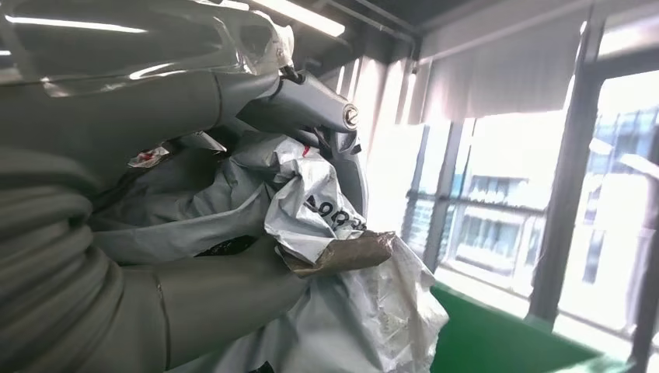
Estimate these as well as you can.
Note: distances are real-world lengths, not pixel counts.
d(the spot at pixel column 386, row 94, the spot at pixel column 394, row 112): 14 centimetres.
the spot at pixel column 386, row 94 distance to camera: 245 centimetres.
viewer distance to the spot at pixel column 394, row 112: 245 centimetres.
